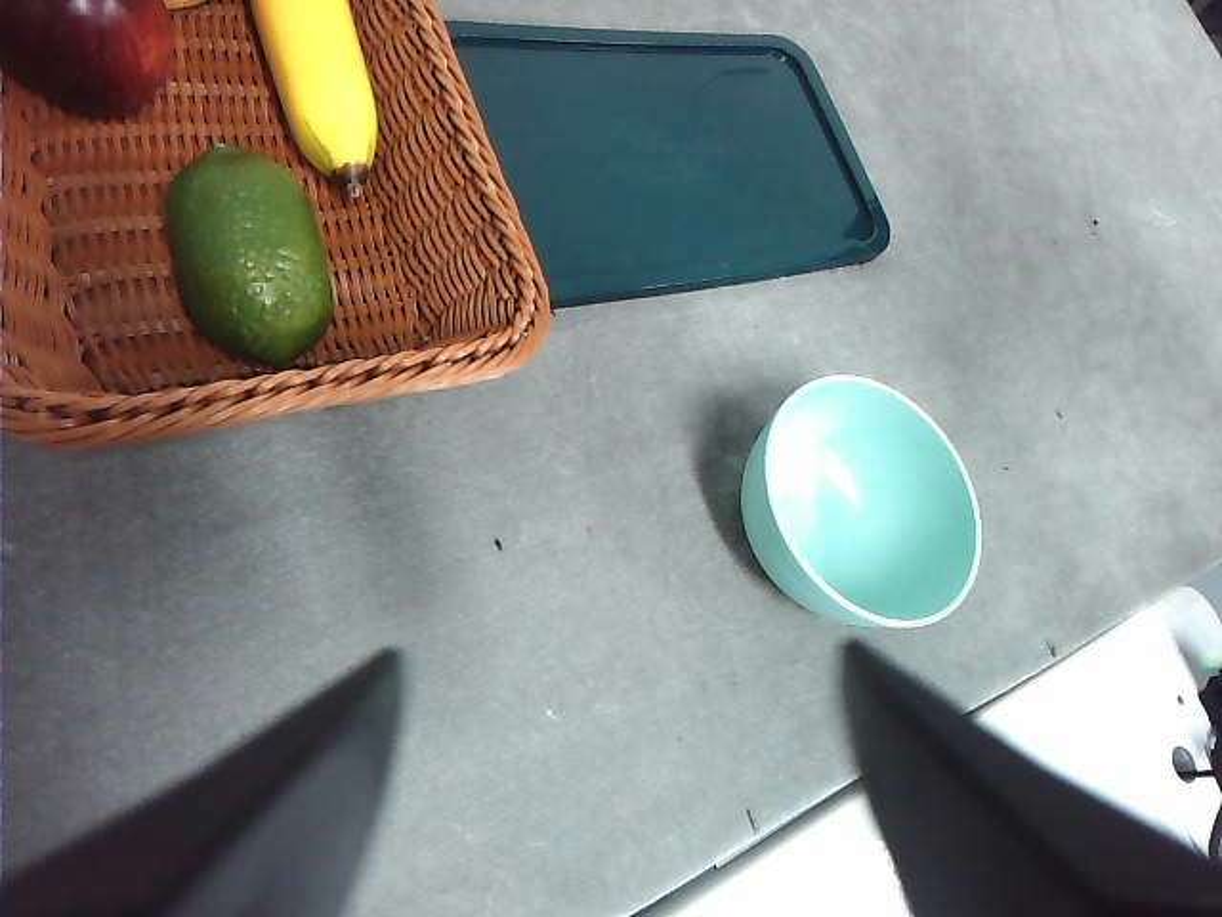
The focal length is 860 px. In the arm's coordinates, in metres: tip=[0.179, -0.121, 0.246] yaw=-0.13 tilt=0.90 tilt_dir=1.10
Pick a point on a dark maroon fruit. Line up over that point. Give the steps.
Dark maroon fruit: at (86, 46)
Where the gripper would land: (378, 813)
Error right in the picture: about -0.143 m
Error up in the picture: about 0.238 m
Picture right, in the arm's axes = (cos(yaw), sin(yaw)) = (cos(-0.13), sin(-0.13)) = (0.992, -0.130)
Picture up, in the arm's axes = (-sin(yaw), cos(yaw)) = (0.130, 0.992)
Move = error right * picture right + error up * picture up = -0.143 * (0.992, -0.130) + 0.238 * (0.130, 0.992) = (-0.111, 0.255) m
Goal = tip + move = (0.179, -0.121) + (-0.111, 0.255) = (0.068, 0.134) m
Distance to move = sqrt((-0.111)^2 + 0.255^2) = 0.278 m
Lined up already (within 0.02 m)? 0.278 >= 0.02, so no
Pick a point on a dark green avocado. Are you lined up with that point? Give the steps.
Dark green avocado: at (251, 255)
Where the gripper would land: (378, 813)
Error right in the picture: about -0.075 m
Error up in the picture: about 0.169 m
Picture right, in the arm's axes = (cos(yaw), sin(yaw)) = (cos(-0.13), sin(-0.13)) = (0.992, -0.130)
Picture up, in the arm's axes = (-sin(yaw), cos(yaw)) = (0.130, 0.992)
Move = error right * picture right + error up * picture up = -0.075 * (0.992, -0.130) + 0.169 * (0.130, 0.992) = (-0.052, 0.177) m
Goal = tip + move = (0.179, -0.121) + (-0.052, 0.177) = (0.127, 0.056) m
Distance to move = sqrt((-0.052)^2 + 0.177^2) = 0.184 m
Lined up (within 0.02 m)? 0.184 >= 0.02, so no
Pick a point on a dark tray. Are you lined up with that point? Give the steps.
Dark tray: at (659, 161)
Where the gripper would land: (378, 813)
Error right in the picture: about 0.108 m
Error up in the picture: about 0.339 m
Picture right, in the arm's axes = (cos(yaw), sin(yaw)) = (cos(-0.13), sin(-0.13)) = (0.992, -0.130)
Picture up, in the arm's axes = (-sin(yaw), cos(yaw)) = (0.130, 0.992)
Move = error right * picture right + error up * picture up = 0.108 * (0.992, -0.130) + 0.339 * (0.130, 0.992) = (0.151, 0.322) m
Goal = tip + move = (0.179, -0.121) + (0.151, 0.322) = (0.330, 0.201) m
Distance to move = sqrt(0.151^2 + 0.322^2) = 0.356 m
Lined up (within 0.02 m)? 0.356 >= 0.02, so no
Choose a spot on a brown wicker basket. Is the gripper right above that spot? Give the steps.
Brown wicker basket: at (461, 251)
Where the gripper would land: (378, 813)
Error right in the picture: about -0.001 m
Error up in the picture: about 0.212 m
Picture right, in the arm's axes = (cos(yaw), sin(yaw)) = (cos(-0.13), sin(-0.13)) = (0.992, -0.130)
Picture up, in the arm's axes = (-sin(yaw), cos(yaw)) = (0.130, 0.992)
Move = error right * picture right + error up * picture up = -0.001 * (0.992, -0.130) + 0.212 * (0.130, 0.992) = (0.027, 0.210) m
Goal = tip + move = (0.179, -0.121) + (0.027, 0.210) = (0.206, 0.089) m
Distance to move = sqrt(0.027^2 + 0.210^2) = 0.212 m
Lined up (within 0.02 m)? 0.212 >= 0.02, so no
